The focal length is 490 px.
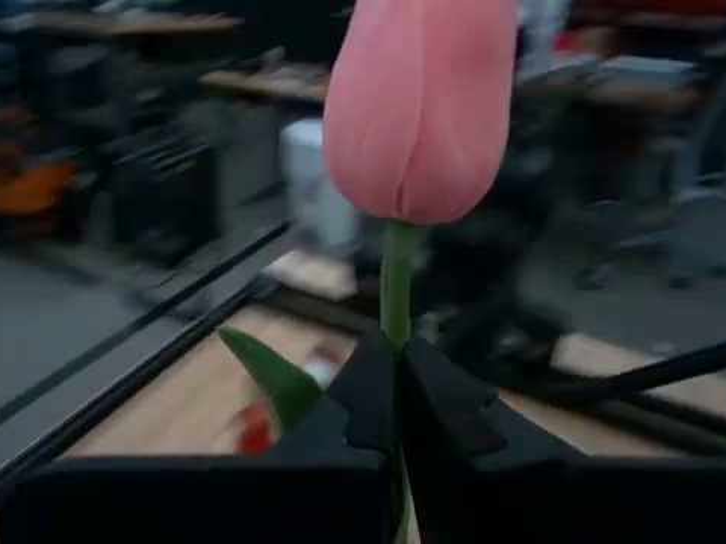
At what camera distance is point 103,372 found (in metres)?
1.744

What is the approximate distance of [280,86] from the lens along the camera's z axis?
9.091 feet

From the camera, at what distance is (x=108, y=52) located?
3.020m

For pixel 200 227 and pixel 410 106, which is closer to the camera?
pixel 410 106

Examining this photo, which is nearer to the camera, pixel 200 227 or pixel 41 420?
pixel 41 420

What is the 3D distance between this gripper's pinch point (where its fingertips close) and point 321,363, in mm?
538

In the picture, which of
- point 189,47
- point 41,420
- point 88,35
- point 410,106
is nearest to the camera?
point 410,106

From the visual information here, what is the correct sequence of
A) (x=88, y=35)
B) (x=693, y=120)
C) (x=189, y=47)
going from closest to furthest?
(x=693, y=120)
(x=88, y=35)
(x=189, y=47)

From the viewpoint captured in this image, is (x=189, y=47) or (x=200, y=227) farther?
(x=189, y=47)

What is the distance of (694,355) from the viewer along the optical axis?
540 mm

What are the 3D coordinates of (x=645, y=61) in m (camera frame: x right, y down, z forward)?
(1.295, -0.969, 2.250)

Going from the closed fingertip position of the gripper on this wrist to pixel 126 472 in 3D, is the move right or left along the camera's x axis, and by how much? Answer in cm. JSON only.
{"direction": "left", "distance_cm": 2.6}

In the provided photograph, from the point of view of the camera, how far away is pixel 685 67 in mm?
2170

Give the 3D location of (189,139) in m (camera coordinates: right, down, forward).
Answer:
(-0.898, -0.685, 2.523)

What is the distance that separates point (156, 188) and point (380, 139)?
237.8cm

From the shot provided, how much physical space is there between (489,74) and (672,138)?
9.335 ft

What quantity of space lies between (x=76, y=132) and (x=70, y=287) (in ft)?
4.779

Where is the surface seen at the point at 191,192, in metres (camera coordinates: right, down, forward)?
(-0.833, -0.385, 2.362)

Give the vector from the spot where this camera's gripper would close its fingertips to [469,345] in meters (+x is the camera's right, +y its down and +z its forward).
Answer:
(0.072, 0.036, 0.265)

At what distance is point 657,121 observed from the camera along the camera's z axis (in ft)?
7.840

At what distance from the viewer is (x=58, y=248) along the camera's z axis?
246.1cm

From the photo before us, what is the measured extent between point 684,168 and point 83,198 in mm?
3065

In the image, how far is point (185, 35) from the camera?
3.374 meters

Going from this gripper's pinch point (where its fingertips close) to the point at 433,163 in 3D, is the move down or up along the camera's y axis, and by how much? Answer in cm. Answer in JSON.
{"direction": "up", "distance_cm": 4.0}

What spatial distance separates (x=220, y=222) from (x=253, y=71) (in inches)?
40.98

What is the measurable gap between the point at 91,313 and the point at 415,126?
7.437 feet

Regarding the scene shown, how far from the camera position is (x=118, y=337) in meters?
1.911
